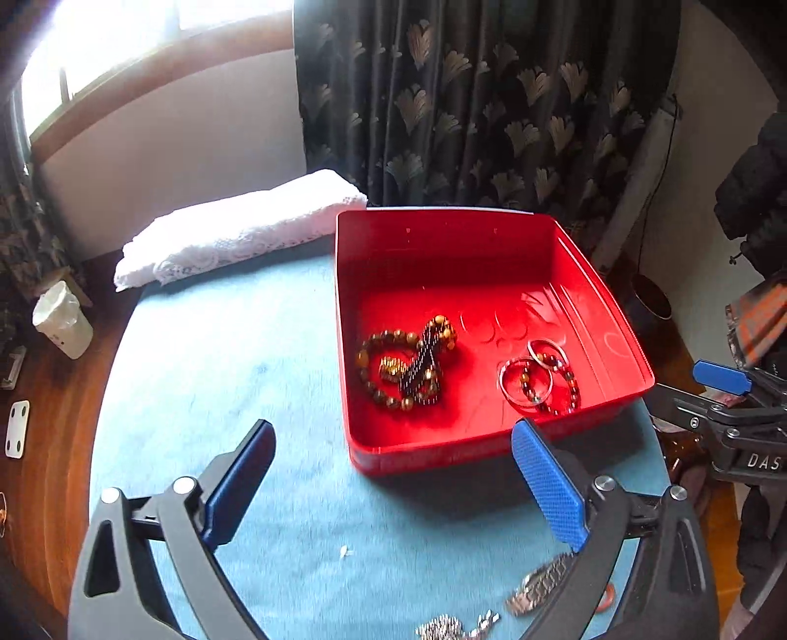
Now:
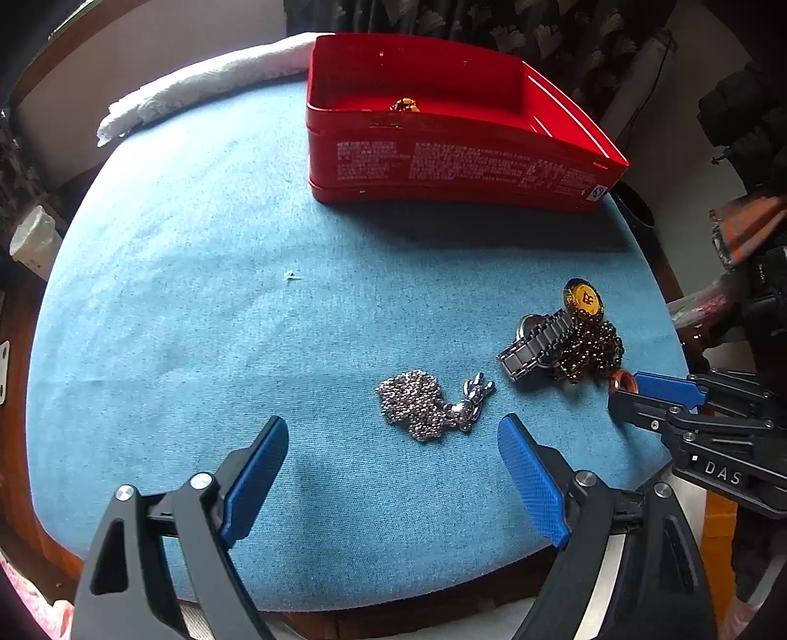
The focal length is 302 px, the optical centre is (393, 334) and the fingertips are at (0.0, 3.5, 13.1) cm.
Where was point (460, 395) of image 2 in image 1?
[475, 626]
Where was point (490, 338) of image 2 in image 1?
[502, 586]
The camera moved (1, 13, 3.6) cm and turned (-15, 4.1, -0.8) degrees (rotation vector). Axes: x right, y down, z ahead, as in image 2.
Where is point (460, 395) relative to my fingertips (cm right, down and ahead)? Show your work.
Match in image 1: (475, 626)
Lens distortion: too large to triangulate
Depth ≈ 14.2 cm
Right of the camera ≈ 3.3 cm
Down from the camera ≈ 3.0 cm
Offset = (right, down, depth) - fingertips = (3.3, 3.0, 14.2) - (0.0, 3.5, 13.1) = (3.3, -0.5, 1.1) cm
Would the fingertips close on that exact spot? maybe
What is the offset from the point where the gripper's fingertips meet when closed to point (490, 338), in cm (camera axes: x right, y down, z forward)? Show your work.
Match in image 1: (502, 586)
Lens distortion: too large to triangulate
Depth ≈ 15.6 cm
Right of the camera ≈ 5.2 cm
Down from the camera ≈ 0.2 cm
Offset = (right, down, depth) - fingertips = (5.2, 0.2, 15.6) - (0.0, 3.5, 13.1) = (5.2, -3.3, 2.5) cm
Would the fingertips close on that exact spot? no
